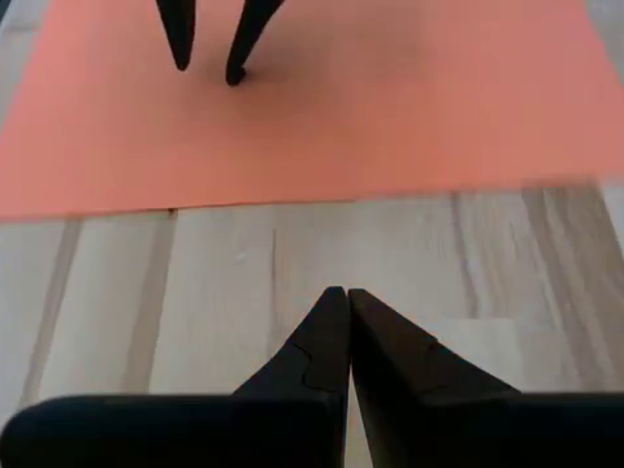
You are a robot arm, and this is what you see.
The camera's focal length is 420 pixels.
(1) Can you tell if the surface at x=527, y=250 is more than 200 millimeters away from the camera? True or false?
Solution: false
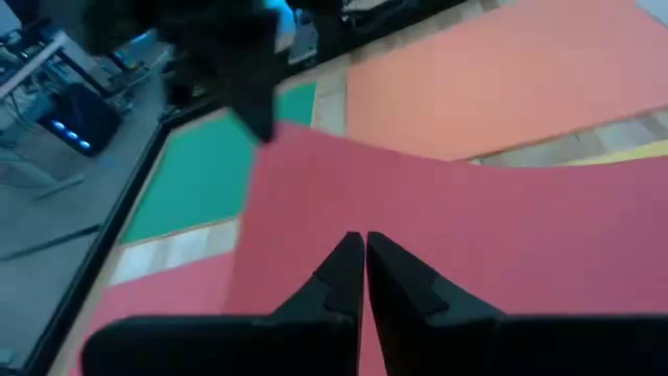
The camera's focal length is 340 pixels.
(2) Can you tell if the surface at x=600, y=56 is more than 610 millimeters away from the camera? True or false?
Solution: false
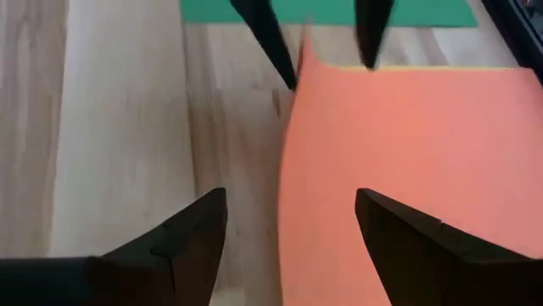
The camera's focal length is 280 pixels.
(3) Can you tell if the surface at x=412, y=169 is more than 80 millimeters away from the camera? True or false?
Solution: true
